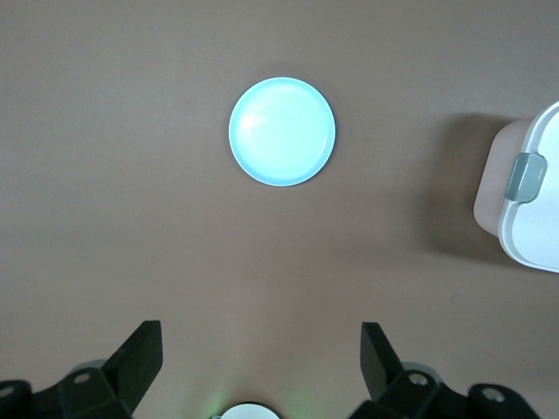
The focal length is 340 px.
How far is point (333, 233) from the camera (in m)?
0.635
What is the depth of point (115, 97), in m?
0.609
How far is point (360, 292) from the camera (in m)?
0.655
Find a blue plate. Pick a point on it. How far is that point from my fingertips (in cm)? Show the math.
Where the fingertips would meet: pixel (261, 341), depth ≈ 16.4 cm
Blue plate: pixel (282, 127), depth ≈ 59.6 cm
Forward = object depth − fingertip depth = 59.6 − 16.4 = 43.2 cm
Right of the fingertips ≈ 1.1 cm
Down from the fingertips ≈ -21.4 cm
Total distance = √(forward² + right² + down²) = √(43.2² + 1.1² + (-21.4)²) = 48.2 cm
